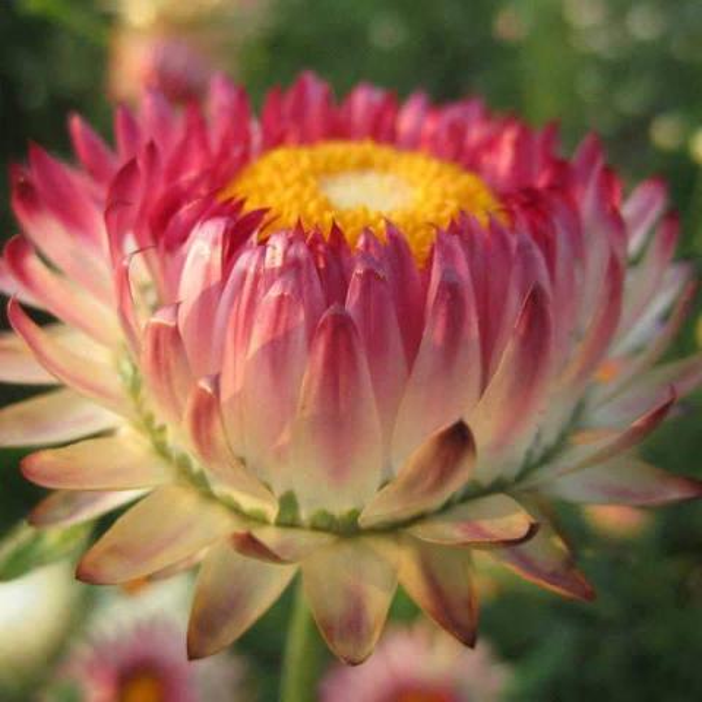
Operator: In three-dimensional space, how far apart are the surface at (522,148) and the magenta petal at (337,421)? Round it. Say it as you would aloud.
Robot: Four centimetres
Operator: Work out how far the magenta petal at (337,421) is from the camera's viewpoint. Round it. Say it as you would aloud.
Robot: Fourteen centimetres
Operator: Check whether the distance from the camera to the yellow disc floret is below 30 centimetres.
Robot: Yes
Operator: Is distance camera to the pink petal at (275,379) smaller than 7.1 centimetres?
Robot: No
Operator: Please verify whether the lens is less than 30 centimetres from the surface at (361,429).
Robot: Yes
Operator: How far off is the surface at (522,148) from whoever took this picture? Round it. Say it as you would aloud.
Robot: Sixteen centimetres
